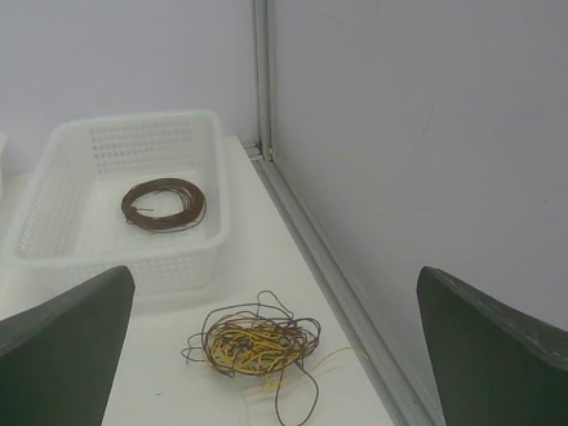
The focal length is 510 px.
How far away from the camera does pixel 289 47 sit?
791 mm

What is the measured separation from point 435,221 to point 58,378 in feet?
1.46

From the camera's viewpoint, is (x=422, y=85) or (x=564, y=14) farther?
(x=422, y=85)

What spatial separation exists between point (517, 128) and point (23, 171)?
0.81 metres

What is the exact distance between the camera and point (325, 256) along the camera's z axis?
2.376ft

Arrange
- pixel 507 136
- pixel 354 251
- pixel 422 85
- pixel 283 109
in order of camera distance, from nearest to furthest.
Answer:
1. pixel 507 136
2. pixel 422 85
3. pixel 354 251
4. pixel 283 109

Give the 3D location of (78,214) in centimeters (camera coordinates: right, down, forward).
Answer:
(-31.8, 0.3, 76.9)

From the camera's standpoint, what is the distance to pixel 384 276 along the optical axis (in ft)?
2.05

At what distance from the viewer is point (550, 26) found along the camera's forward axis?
13.00 inches

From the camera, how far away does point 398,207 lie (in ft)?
1.84

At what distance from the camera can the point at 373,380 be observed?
552 mm

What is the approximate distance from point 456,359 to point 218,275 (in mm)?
578

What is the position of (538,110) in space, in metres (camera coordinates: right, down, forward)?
(0.178, -0.071, 0.353)

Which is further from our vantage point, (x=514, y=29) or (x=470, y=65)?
(x=470, y=65)

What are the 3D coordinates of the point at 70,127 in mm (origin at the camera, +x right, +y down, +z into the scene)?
(-346, -139, 806)

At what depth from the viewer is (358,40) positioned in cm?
57.8

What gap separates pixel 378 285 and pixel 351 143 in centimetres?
18.4

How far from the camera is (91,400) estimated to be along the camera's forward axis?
11.4 cm

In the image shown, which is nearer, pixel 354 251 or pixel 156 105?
pixel 354 251

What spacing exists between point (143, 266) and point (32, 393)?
51.2cm

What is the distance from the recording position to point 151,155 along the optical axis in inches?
33.81

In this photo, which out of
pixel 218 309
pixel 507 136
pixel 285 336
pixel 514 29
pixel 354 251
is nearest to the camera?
pixel 514 29

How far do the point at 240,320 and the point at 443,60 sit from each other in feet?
1.21
